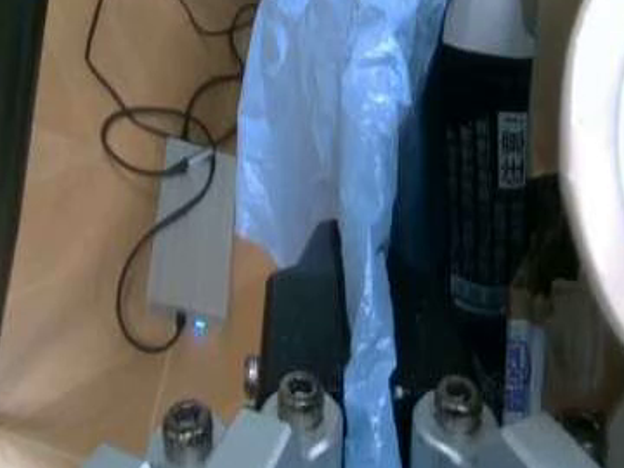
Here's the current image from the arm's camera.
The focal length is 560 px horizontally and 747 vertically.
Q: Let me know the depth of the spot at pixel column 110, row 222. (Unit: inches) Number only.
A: 37.2
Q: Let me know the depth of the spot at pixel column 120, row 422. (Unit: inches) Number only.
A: 32.7
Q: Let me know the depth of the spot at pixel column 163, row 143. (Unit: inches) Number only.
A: 41.1
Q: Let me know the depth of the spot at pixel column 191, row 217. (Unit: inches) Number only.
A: 38.7
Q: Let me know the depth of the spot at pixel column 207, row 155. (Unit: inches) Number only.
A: 41.2
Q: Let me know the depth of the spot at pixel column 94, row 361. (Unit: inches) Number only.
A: 33.4
